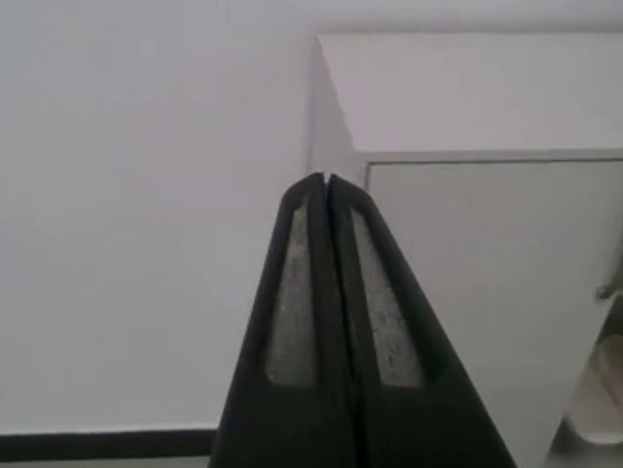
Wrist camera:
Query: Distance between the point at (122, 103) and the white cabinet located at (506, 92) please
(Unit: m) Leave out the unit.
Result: 0.340
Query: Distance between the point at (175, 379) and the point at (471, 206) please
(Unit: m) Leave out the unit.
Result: 0.530
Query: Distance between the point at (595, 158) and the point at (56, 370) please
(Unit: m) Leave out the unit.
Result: 0.661
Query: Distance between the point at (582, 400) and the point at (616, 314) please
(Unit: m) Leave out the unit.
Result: 0.147
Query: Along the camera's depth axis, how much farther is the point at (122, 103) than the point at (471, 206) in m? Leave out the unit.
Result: 0.173
